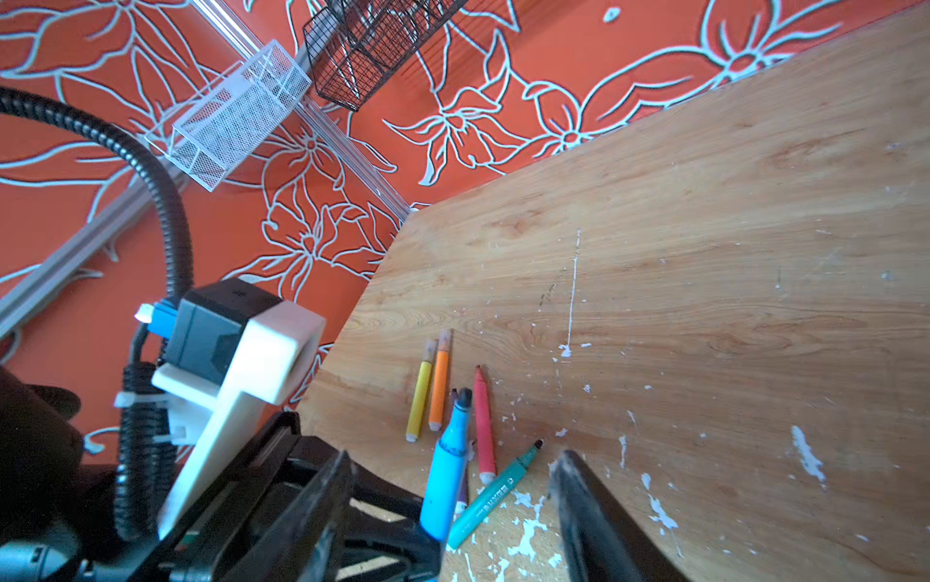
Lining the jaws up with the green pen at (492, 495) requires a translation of 1 inch right and 8 inches down.
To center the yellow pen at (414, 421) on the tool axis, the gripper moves 2 inches left and 10 inches down.
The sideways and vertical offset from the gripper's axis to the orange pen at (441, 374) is 1 inch left and 8 inches down.
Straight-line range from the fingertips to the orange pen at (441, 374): 13 inches.
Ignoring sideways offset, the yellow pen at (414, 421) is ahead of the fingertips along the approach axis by 9 inches.
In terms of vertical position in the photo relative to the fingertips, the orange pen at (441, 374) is further up.
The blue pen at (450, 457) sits 2 inches from the gripper's fingertips.
